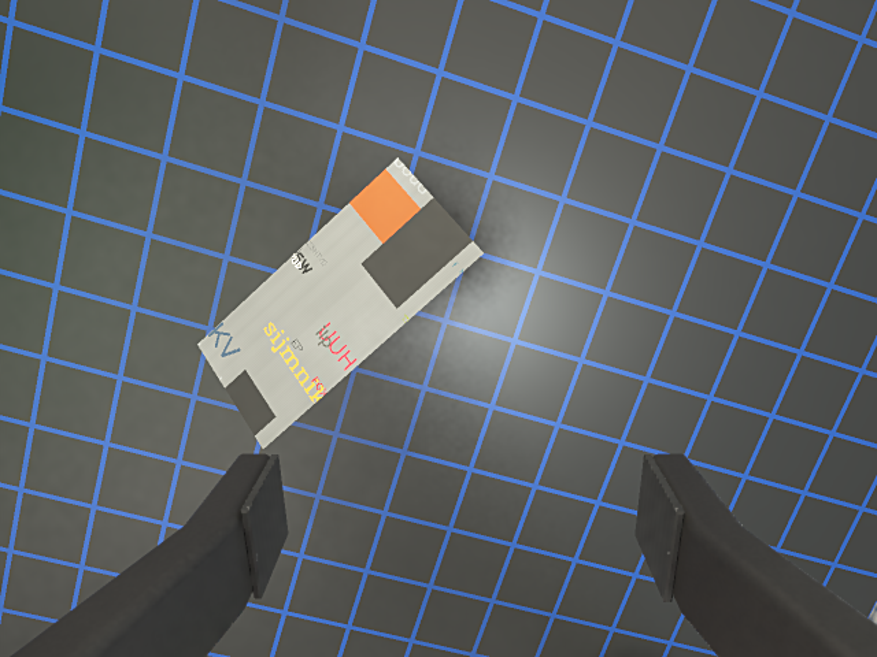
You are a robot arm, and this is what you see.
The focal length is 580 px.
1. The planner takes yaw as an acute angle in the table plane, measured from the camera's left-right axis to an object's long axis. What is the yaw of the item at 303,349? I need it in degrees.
42°
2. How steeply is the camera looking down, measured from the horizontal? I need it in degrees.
77°
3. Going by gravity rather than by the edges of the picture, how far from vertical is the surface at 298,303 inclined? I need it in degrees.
59°
